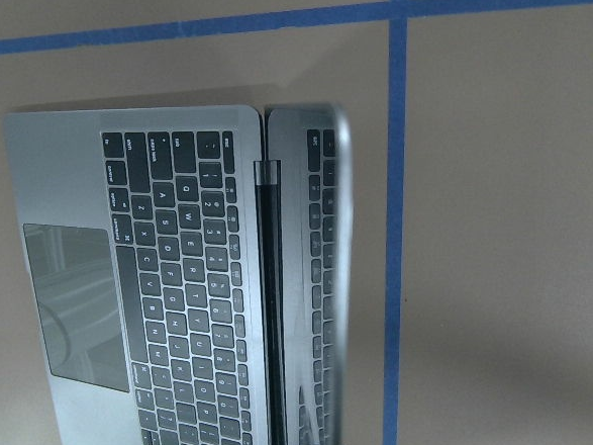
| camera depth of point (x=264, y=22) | 28.6 cm |
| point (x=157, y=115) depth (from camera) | 31.9 cm |
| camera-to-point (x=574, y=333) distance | 28.3 cm |
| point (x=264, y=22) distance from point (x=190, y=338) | 22.5 cm |
